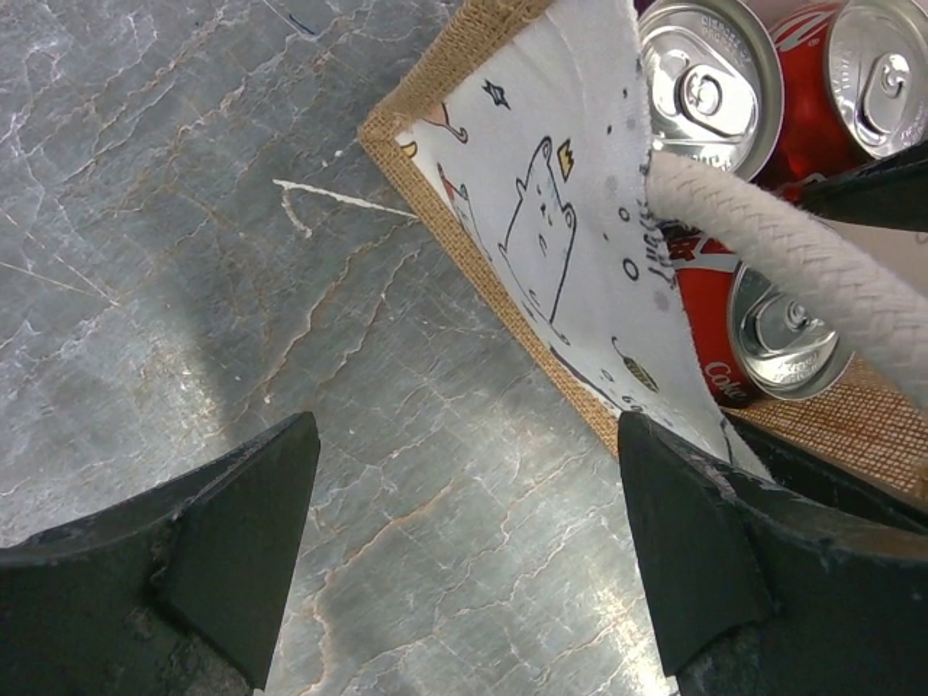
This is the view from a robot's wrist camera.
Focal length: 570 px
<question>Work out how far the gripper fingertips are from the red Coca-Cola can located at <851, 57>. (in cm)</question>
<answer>15.4 cm</answer>
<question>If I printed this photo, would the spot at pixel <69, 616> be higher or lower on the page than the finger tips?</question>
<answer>lower</answer>
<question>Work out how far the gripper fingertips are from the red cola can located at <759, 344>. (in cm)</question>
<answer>8.7 cm</answer>
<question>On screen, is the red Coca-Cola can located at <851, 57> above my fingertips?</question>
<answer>yes</answer>
